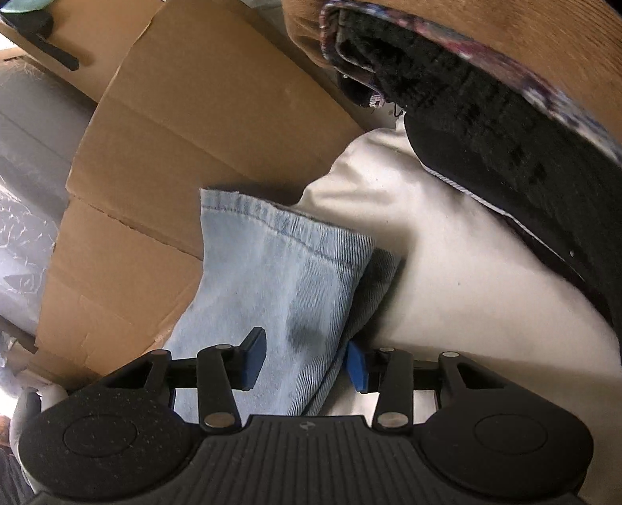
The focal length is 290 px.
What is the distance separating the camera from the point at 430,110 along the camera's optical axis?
0.08 metres

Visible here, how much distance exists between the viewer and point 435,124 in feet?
0.27

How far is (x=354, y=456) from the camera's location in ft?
0.14

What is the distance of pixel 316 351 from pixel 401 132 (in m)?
0.17

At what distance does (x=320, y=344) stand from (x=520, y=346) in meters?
0.09

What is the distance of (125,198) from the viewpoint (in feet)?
0.80

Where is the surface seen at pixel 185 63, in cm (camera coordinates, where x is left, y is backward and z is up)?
(9.3, -17.2, 14.3)

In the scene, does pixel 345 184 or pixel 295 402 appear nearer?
pixel 295 402

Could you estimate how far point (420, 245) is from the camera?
0.14 m

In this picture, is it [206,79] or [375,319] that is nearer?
[375,319]

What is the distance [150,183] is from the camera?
0.24 m

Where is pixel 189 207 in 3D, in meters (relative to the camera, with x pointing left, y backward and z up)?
(0.119, -0.270, 0.045)

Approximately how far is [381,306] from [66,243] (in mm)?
380

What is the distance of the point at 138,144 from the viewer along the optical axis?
0.21 m

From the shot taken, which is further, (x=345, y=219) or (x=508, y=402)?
(x=345, y=219)

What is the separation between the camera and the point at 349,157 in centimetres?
22.4

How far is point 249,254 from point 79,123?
0.52m

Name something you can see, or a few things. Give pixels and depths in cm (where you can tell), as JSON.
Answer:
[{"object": "white pillow", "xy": [450, 273], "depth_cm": 12.1}, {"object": "jeans", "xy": [272, 282]}]
